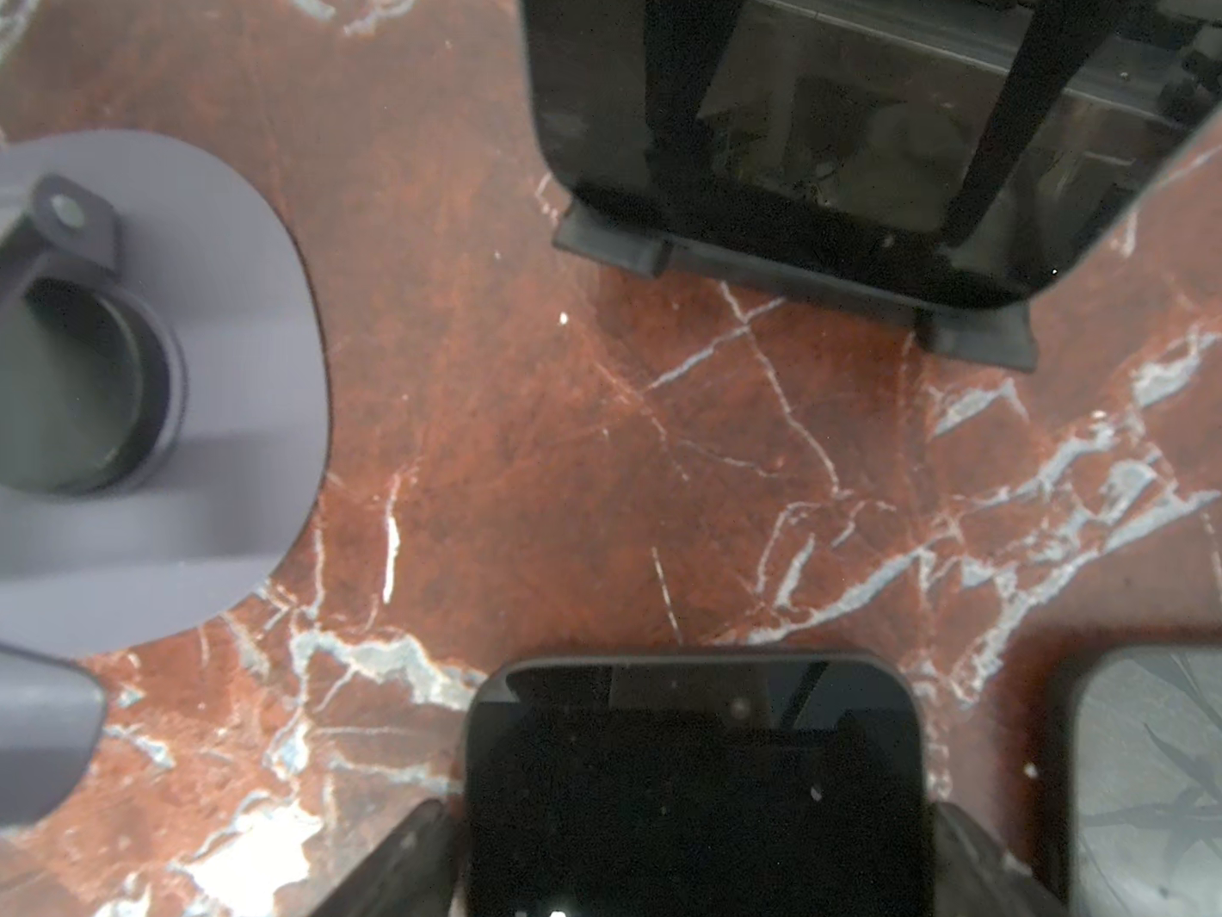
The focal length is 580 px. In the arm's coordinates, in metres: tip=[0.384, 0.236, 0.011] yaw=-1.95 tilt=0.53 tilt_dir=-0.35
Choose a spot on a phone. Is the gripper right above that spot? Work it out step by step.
Phone: at (693, 915)
Spot straight below the gripper: (672, 829)
Offset right in the image ≈ 0.004 m
Offset up in the image ≈ -0.010 m
Image right, in the arm's axes = (cos(yaw), sin(yaw)) = (cos(-1.95), sin(-1.95)) = (-0.370, -0.929)
Image up, in the arm's axes = (-sin(yaw), cos(yaw)) = (0.929, -0.370)
Move = offset right * image right + offset up * image up = 0.004 * (-0.370, -0.929) + (-0.010) * (0.929, -0.370) = (-0.011, 0.000) m
Target = tip + move = (0.384, 0.236) + (-0.011, 0.000) = (0.373, 0.236) m
Distance to move = sqrt((-0.011)^2 + 0.000^2) = 0.011 m
Lined up (within 0.02 m)? 0.011 < 0.02, so yes
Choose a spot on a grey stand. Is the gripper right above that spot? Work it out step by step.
Grey stand: at (99, 529)
Spot straight below the gripper: (672, 829)
Offset right in the image ≈ -0.096 m
Offset up in the image ≈ 0.046 m
Image right, in the arm's axes = (cos(yaw), sin(yaw)) = (cos(-1.95), sin(-1.95)) = (-0.370, -0.929)
Image up, in the arm's axes = (-sin(yaw), cos(yaw)) = (0.929, -0.370)
Move = offset right * image right + offset up * image up = -0.096 * (-0.370, -0.929) + 0.046 * (0.929, -0.370) = (0.078, 0.072) m
Target = tip + move = (0.384, 0.236) + (0.078, 0.072) = (0.462, 0.308) m
Distance to move = sqrt(0.078^2 + 0.072^2) = 0.106 m
Lined up (within 0.02 m)? 0.106 >= 0.02, so no
